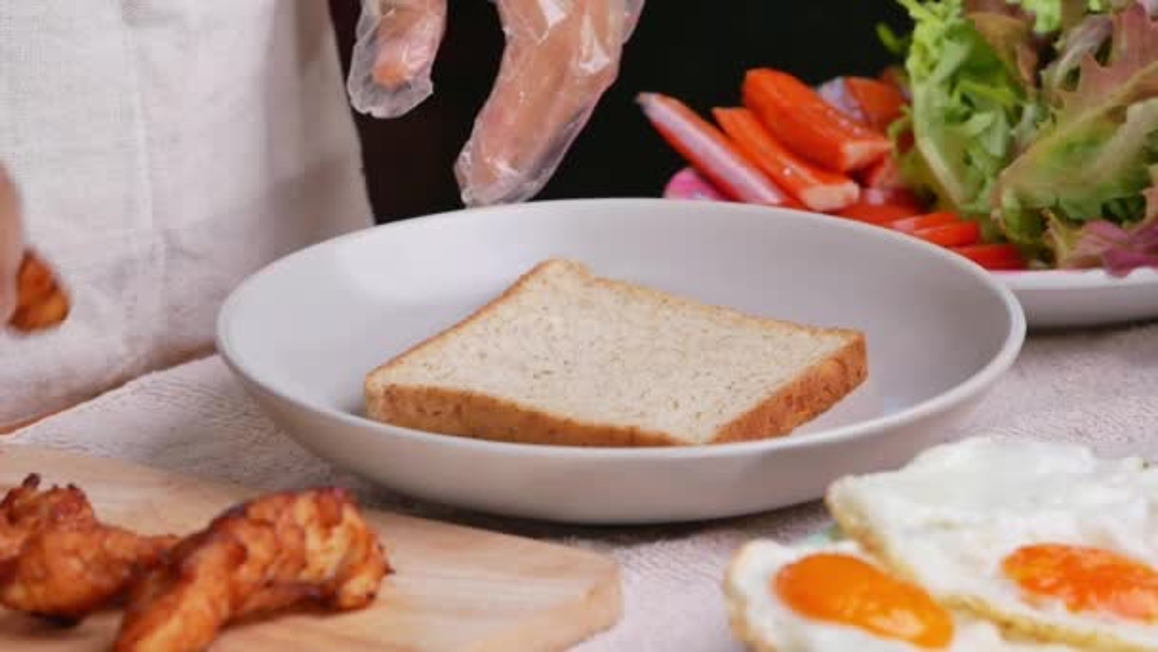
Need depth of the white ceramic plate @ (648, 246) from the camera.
It's 835 mm away.
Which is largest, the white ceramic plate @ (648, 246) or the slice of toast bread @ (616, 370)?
I'd go with the white ceramic plate.
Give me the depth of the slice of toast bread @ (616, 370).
I'd say 736 mm.
